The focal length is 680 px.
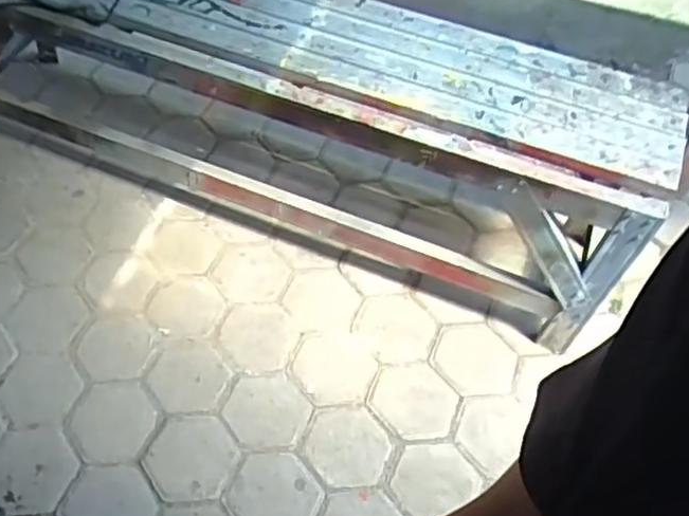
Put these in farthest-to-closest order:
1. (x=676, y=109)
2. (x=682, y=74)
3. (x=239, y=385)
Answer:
(x=682, y=74)
(x=239, y=385)
(x=676, y=109)

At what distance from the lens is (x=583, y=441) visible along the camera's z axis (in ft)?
1.069

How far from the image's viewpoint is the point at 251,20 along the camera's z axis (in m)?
1.565

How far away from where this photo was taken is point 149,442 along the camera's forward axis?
1.483 meters

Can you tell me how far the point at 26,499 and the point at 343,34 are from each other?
121.2 cm

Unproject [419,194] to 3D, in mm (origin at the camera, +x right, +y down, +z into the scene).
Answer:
(203, -174, 1969)

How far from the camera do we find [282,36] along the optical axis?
1543mm

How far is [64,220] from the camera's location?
1.815 m

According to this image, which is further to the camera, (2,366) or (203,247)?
(203,247)

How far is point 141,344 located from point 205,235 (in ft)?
1.294

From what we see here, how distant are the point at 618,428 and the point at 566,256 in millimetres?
1207

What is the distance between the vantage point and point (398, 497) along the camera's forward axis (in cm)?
145.4

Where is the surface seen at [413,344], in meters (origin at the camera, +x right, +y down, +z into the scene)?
(0.165, 0.215, 1.696)

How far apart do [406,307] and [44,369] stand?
90.8 centimetres

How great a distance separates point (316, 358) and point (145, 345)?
0.418m

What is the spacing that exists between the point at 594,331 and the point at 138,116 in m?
1.428

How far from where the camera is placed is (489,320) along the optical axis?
1.752 meters

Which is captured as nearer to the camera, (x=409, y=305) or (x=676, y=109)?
(x=676, y=109)

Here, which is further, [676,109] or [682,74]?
[682,74]

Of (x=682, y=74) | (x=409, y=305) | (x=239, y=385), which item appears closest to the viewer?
(x=239, y=385)

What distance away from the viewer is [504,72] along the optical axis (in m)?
1.483

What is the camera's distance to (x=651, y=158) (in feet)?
4.450

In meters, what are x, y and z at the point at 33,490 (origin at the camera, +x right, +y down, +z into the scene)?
(-0.667, 0.498, 1.365)
